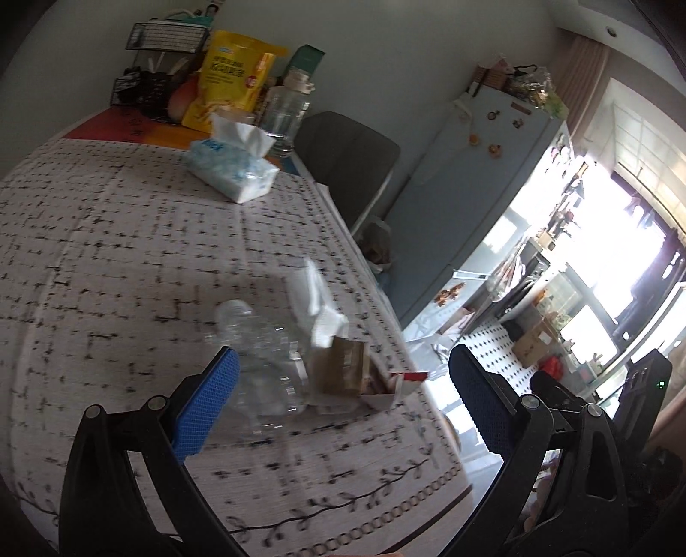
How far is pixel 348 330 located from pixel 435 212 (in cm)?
103.9

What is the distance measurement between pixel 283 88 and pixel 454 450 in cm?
75.3

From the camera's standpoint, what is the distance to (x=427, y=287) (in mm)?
1205

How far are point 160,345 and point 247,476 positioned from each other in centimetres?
12.1

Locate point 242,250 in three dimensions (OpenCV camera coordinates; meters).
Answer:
(-0.121, -0.030, 0.305)

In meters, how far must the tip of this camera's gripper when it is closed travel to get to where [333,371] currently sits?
0.078

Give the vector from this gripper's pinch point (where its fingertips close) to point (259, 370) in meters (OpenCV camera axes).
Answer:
(-0.058, 0.033, 0.041)

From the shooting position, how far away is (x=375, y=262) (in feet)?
4.165

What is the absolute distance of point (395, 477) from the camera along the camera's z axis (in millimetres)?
178

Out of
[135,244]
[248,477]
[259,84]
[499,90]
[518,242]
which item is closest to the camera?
[248,477]

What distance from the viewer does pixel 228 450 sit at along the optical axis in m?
0.142

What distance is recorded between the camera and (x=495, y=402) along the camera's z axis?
0.227ft

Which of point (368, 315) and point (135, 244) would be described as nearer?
point (135, 244)

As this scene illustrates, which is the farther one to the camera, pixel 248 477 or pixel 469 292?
pixel 469 292

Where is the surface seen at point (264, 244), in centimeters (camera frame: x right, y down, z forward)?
(-10.1, -3.9, 33.2)

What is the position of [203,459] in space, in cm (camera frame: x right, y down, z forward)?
(-9.3, 12.5, 12.7)

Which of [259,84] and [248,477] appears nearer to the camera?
[248,477]

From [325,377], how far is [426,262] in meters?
1.104

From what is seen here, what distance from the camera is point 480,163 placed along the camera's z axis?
966mm

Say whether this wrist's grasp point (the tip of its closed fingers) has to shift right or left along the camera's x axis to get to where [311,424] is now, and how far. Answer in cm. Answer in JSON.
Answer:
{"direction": "left", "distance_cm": 2.5}

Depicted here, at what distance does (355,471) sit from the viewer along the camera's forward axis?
0.560 feet

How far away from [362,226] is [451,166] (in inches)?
21.13

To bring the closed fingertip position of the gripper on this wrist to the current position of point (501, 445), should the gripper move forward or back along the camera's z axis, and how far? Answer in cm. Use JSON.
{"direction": "back", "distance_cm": 7.1}

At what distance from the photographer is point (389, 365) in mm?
281

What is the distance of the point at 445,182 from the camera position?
1.119 meters

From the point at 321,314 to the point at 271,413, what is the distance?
9.9 centimetres

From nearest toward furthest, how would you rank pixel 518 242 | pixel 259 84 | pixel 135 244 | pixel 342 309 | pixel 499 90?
pixel 135 244 → pixel 342 309 → pixel 259 84 → pixel 499 90 → pixel 518 242
